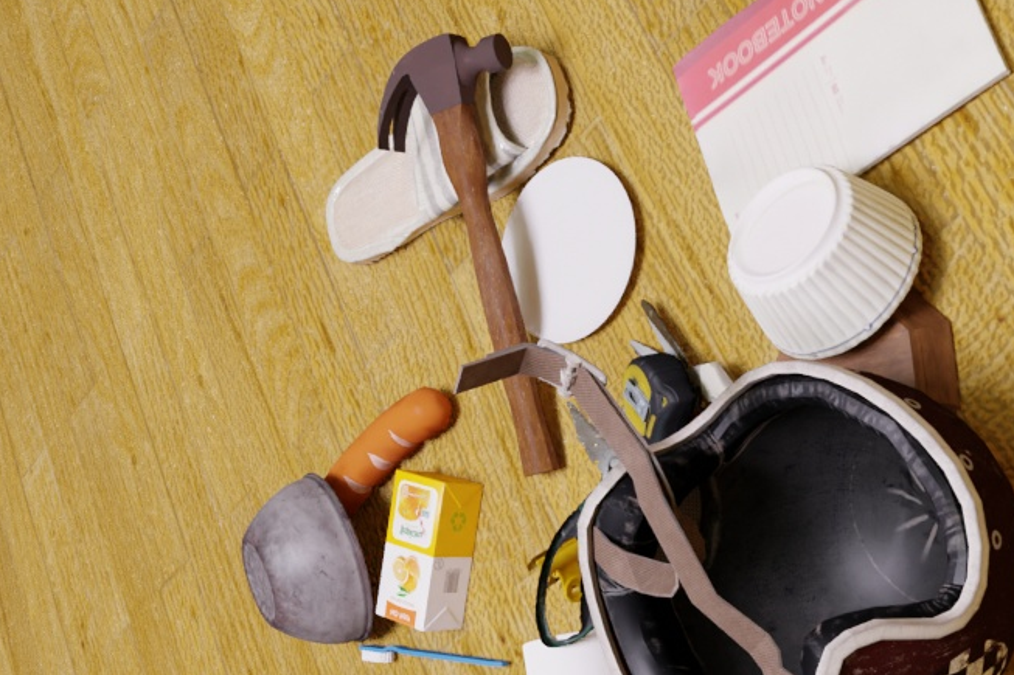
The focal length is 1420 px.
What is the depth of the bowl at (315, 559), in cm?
115.3
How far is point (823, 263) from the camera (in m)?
0.817
